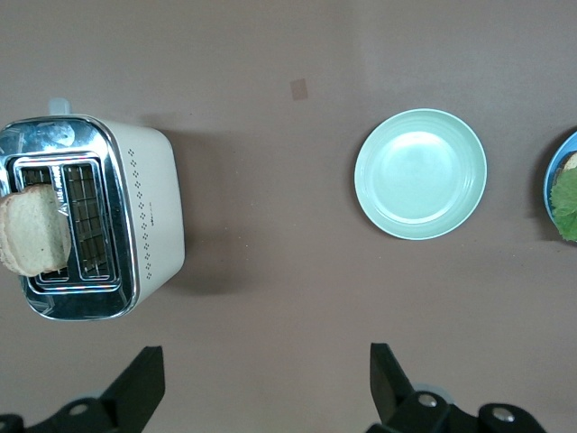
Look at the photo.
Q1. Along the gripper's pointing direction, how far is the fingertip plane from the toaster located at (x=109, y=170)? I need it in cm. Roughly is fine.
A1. around 24 cm

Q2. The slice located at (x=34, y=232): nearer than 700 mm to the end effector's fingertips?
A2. yes

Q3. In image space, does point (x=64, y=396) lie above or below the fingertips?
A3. below

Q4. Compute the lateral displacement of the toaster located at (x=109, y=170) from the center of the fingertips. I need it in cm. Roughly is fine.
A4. 20 cm left

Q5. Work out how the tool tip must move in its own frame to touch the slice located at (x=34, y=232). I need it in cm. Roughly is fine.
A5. 28 cm left / 3 cm up / 23 cm forward

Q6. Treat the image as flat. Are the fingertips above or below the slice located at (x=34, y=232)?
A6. below

